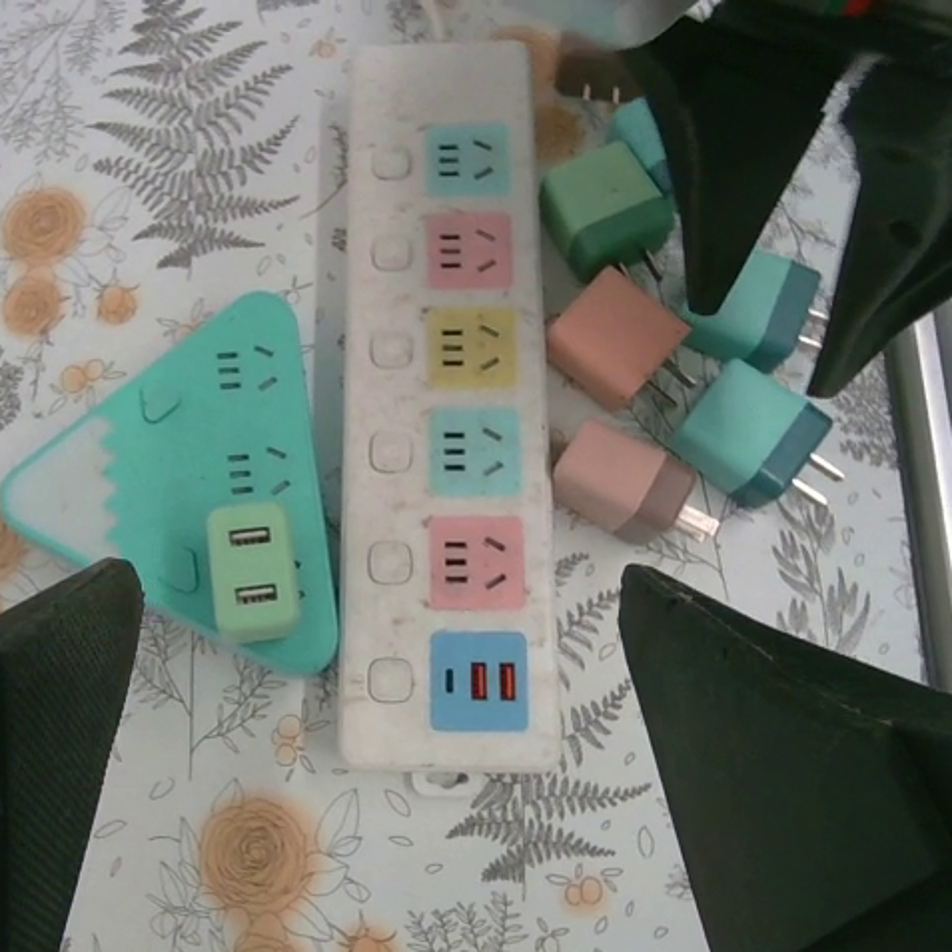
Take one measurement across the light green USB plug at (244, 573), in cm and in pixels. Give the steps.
Real size ≈ 2.7 cm
Opposite edges: (209, 578), (297, 567)
Apparent size = √((297 − 209)² + (578 − 567)²) = 89 px
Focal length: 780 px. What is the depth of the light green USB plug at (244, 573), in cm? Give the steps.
Distance from the camera = focal length × real size ÷ apparent size = 780 × 2.7 ÷ 89 = 23.7 cm
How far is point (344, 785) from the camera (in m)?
0.299
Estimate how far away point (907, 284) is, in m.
0.211
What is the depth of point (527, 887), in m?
0.286
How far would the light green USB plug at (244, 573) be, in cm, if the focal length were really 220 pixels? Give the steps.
Distance from the camera = focal length × real size ÷ apparent size = 220 × 2.7 ÷ 89 = 6.7 cm
